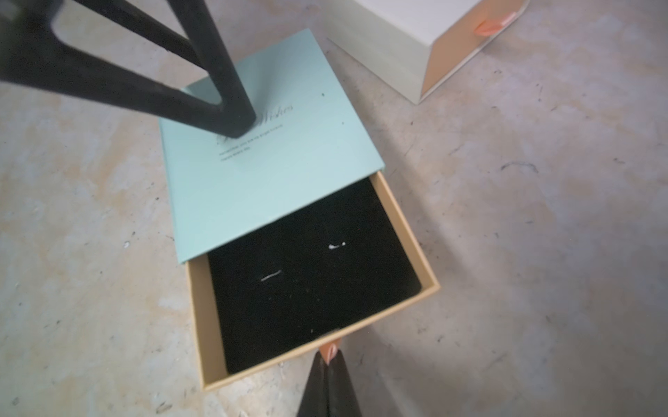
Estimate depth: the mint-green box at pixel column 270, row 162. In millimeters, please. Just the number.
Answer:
104
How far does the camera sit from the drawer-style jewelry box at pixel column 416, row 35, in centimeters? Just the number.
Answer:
11.3
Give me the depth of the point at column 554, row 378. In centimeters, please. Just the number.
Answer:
9.1
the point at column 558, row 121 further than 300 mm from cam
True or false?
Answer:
False
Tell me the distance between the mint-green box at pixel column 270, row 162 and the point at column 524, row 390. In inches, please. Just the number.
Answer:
5.3
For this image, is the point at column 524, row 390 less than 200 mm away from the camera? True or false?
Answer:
True
